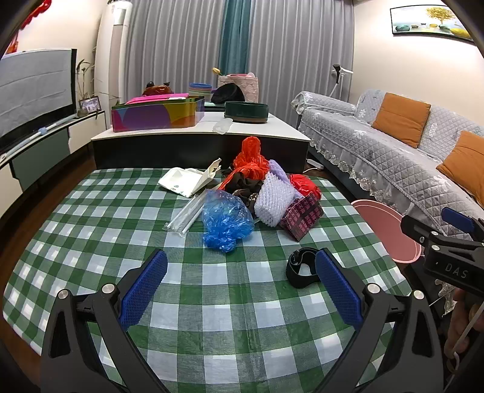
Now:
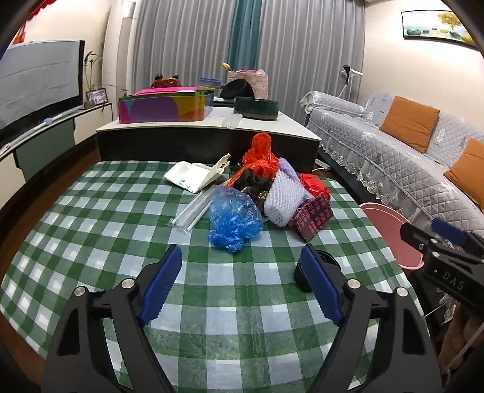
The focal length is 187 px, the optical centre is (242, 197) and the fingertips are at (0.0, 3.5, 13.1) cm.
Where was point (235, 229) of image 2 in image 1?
[227, 231]
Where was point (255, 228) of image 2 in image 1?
[246, 228]
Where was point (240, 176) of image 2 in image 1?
[231, 179]
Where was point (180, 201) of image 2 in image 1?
[174, 206]
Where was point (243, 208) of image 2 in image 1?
[234, 210]
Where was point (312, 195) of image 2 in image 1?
[303, 195]
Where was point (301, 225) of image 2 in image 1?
[291, 225]
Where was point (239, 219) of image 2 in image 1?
[230, 220]
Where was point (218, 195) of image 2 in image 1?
[210, 198]
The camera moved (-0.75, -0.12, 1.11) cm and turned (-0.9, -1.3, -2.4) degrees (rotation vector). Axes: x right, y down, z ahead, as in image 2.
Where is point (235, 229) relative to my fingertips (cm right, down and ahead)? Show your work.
Same point in image 1: (227, 231)
Lens distortion: small
With the camera's turn undone = (227, 231) rotated by (0.9, 1.3, 2.4) degrees = (230, 227)
Shift in x = 230 − 235 = -5 px, too small to triangulate
Estimated depth ≈ 24.1 cm
Right of the camera ≈ -0.9 cm
Down from the camera ≈ 4.3 cm
From the fingertips = (right, down, depth) − fingertips = (-0.9, 4.3, 24.1) − (0.0, 3.5, 13.1) = (-0.9, 0.8, 11.0) cm
Between the fingers? no
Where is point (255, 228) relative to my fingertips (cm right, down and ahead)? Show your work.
Same point in image 1: (246, 228)
Lens distortion: small
With the camera's turn undone = (246, 228) rotated by (0.9, 1.3, 2.4) degrees = (249, 225)
Shift in x = 249 − 255 = -6 px, too small to triangulate
Estimated depth ≈ 25.0 cm
Right of the camera = (x − centre x) × depth ÷ focal length = (255 − 242) × 25.0 ÷ 187 = 1.7 cm
Down from the camera = (y − centre y) × depth ÷ focal length = (228 − 197) × 25.0 ÷ 187 = 4.1 cm
From the fingertips = (right, down, depth) − fingertips = (1.7, 4.1, 25.0) − (0.0, 3.5, 13.1) = (1.7, 0.6, 11.9) cm
Between the fingers? no
